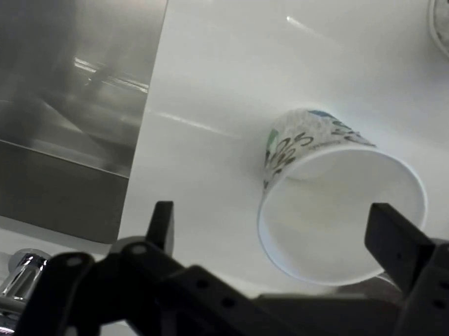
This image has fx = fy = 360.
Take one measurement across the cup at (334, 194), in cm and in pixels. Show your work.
Physical span ≈ 8.9 cm
Opposite edges: (284, 272), (369, 141)
Span in pixels = √((369 − 284)² + (272 − 141)²) = 156 px
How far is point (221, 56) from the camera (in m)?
0.266
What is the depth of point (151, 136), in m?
0.299
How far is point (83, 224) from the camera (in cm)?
40.3
